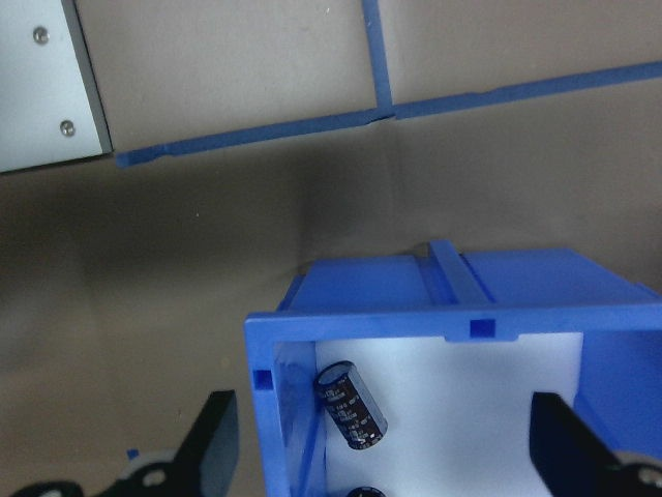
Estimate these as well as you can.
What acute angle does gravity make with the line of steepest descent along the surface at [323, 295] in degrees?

2 degrees.

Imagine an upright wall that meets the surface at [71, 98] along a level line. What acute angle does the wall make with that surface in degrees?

88 degrees.

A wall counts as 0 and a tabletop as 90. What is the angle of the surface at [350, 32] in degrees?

90 degrees.

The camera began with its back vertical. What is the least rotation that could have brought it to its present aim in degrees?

76 degrees.

